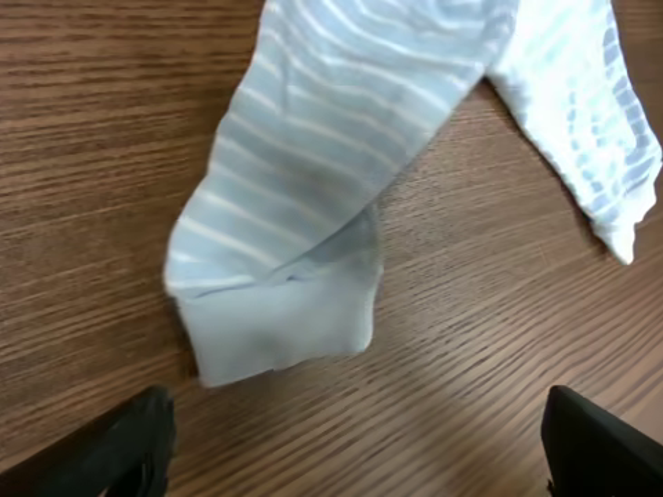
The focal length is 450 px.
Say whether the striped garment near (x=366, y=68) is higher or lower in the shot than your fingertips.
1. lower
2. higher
2. higher
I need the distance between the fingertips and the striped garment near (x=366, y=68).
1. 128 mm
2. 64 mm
1. 128 mm
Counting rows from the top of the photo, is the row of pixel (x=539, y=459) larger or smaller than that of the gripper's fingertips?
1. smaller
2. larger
2. larger
